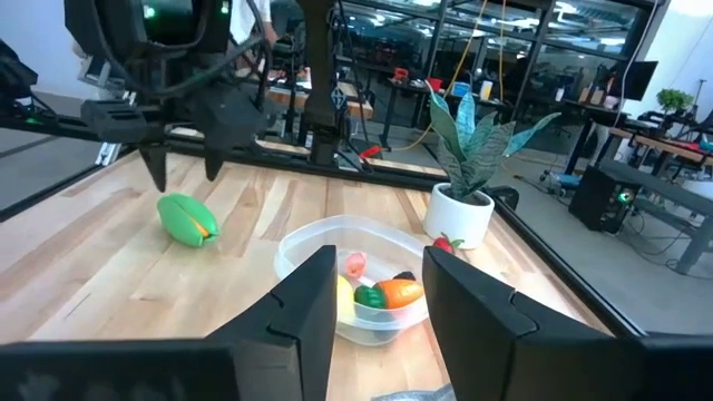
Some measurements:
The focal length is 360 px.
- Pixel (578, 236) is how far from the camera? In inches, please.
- It's about 111.6 in away.
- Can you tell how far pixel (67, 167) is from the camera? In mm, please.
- Maybe 572 mm.
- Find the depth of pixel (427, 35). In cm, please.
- I'd say 404.1 cm.
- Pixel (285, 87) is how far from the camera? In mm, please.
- Depth: 1725 mm.
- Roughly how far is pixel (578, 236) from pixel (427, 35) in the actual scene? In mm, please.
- 2624 mm or so.
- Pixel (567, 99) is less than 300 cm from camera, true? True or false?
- false
